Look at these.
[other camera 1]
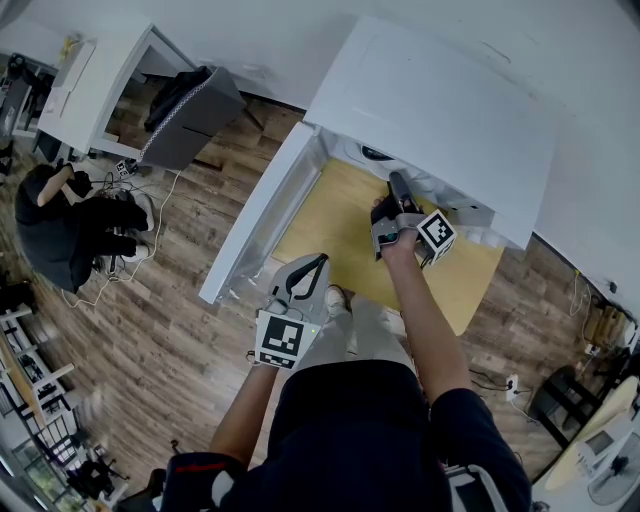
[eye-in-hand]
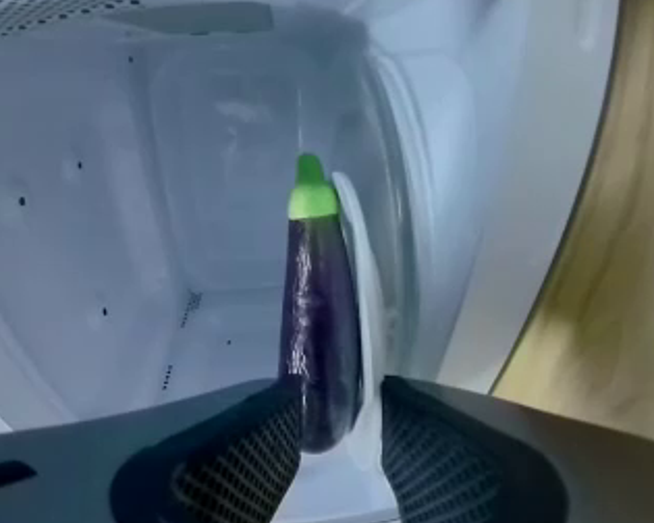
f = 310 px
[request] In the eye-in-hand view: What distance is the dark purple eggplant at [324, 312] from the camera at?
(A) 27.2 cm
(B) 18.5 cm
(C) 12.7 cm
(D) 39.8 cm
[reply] C
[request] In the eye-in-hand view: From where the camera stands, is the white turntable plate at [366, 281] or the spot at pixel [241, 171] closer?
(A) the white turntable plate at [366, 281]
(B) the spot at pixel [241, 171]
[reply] A
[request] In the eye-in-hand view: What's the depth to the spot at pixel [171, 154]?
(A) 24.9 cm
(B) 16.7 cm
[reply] A
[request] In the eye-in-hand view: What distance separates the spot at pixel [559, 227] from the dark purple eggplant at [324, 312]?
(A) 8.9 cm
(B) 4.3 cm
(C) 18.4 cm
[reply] A
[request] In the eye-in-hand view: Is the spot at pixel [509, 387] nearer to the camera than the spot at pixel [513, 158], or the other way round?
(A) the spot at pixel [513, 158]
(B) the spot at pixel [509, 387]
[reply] A
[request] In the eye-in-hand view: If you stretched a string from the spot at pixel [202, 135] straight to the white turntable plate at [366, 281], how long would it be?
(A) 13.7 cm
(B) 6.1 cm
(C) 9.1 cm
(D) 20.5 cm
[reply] D
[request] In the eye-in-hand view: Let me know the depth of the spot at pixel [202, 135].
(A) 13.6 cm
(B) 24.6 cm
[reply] B
